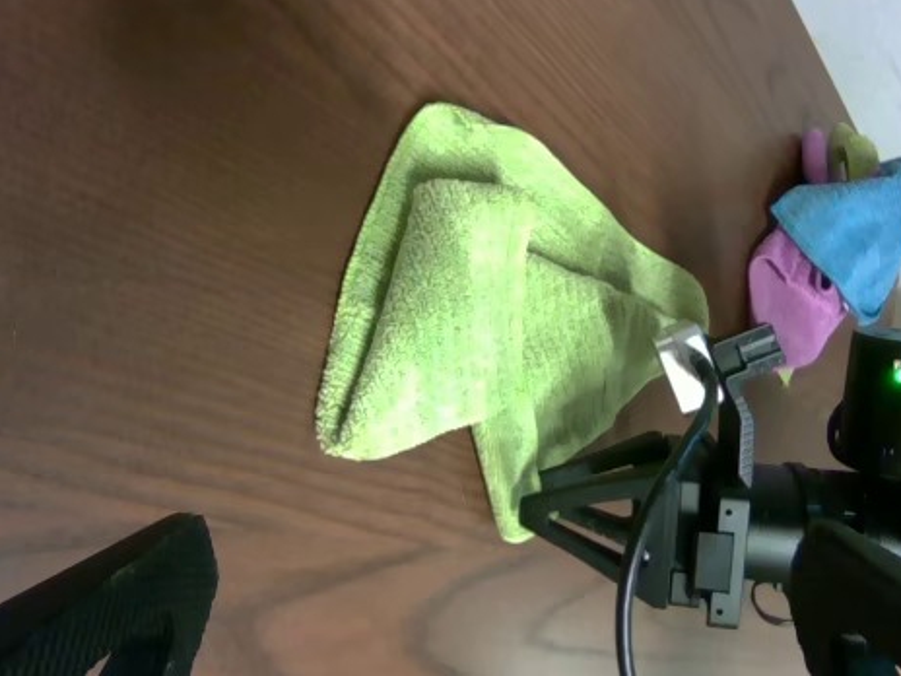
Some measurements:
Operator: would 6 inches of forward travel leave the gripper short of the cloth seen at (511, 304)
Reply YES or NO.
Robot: YES
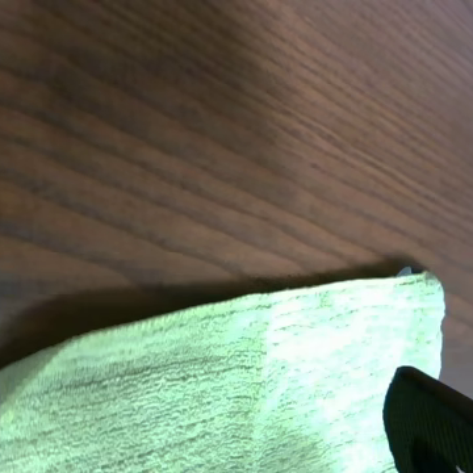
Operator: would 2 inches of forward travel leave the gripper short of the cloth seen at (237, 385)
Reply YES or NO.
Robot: YES
